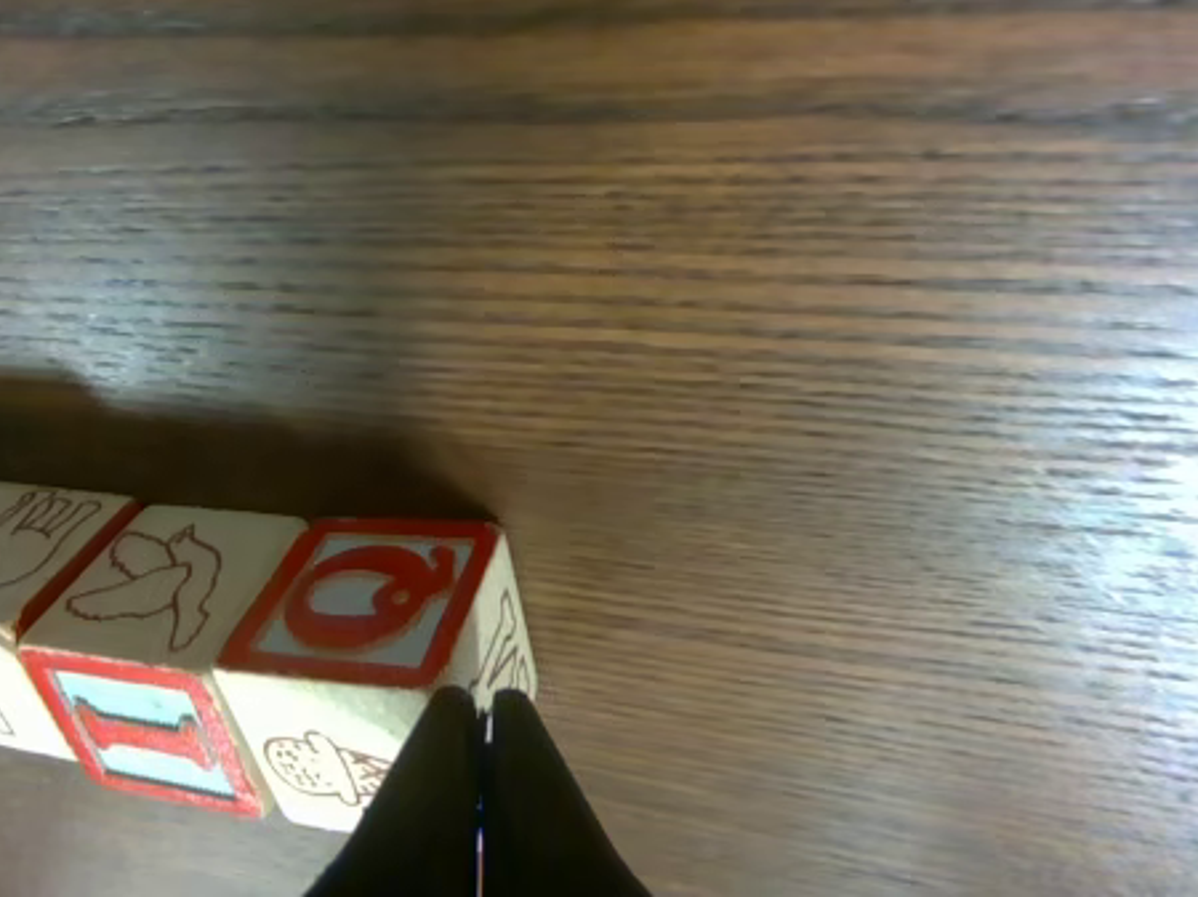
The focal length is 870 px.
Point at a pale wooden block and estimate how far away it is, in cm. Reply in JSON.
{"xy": [121, 645], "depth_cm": 10.7}
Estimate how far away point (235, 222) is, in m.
0.10
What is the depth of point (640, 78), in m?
0.08
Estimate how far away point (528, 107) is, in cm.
8.6
